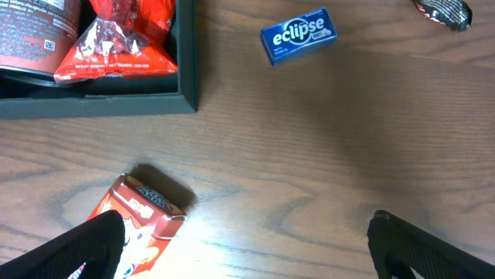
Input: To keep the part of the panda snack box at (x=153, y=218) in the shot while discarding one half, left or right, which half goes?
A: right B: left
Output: A
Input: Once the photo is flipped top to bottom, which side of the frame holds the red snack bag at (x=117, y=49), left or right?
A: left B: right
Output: A
